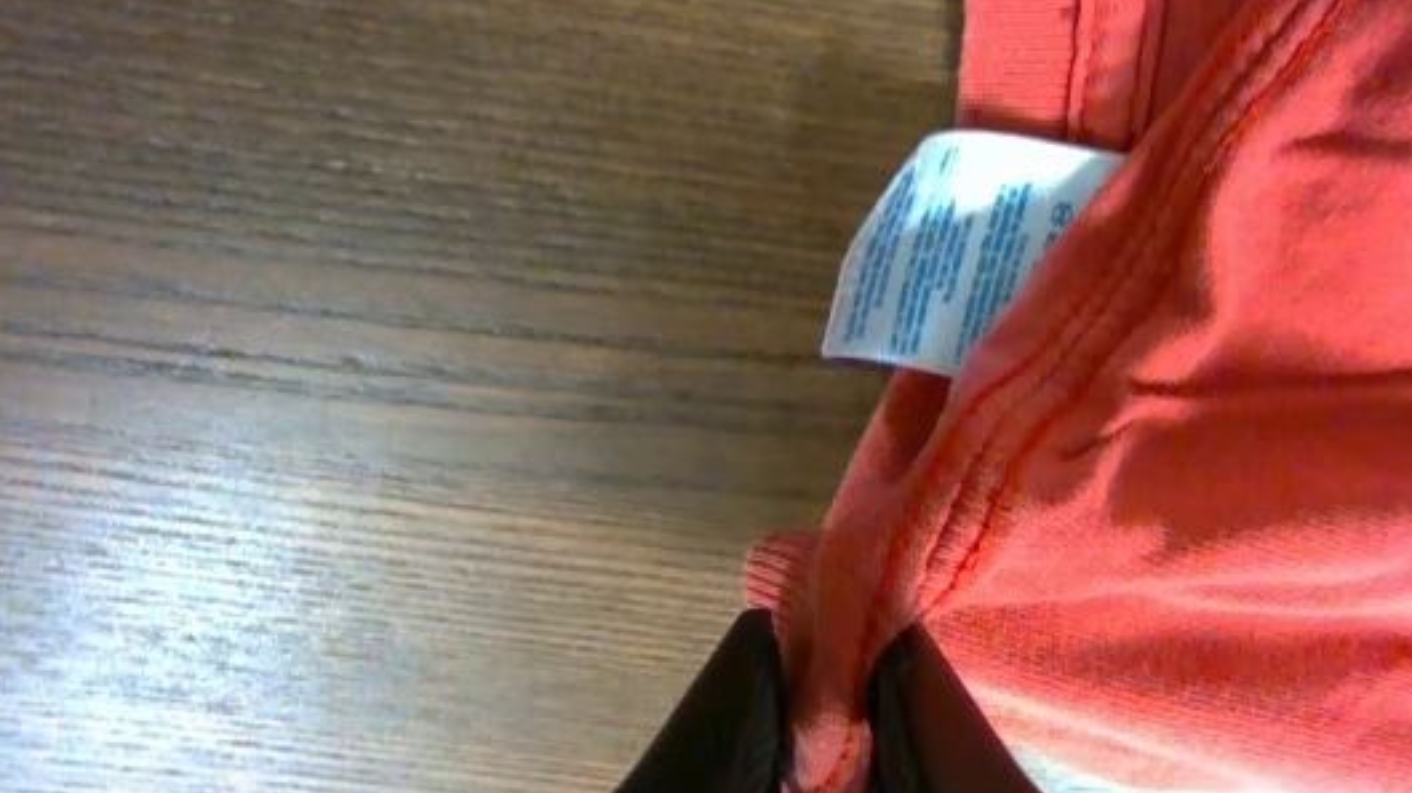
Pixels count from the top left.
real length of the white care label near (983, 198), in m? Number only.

0.04

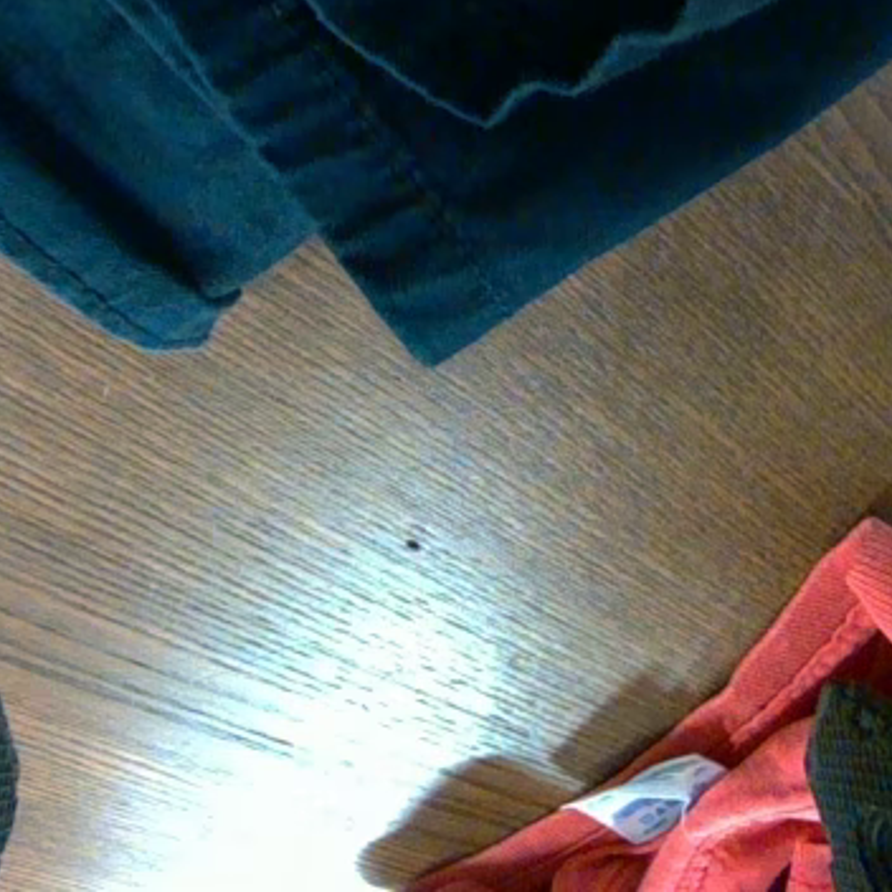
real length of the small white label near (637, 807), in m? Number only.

0.03

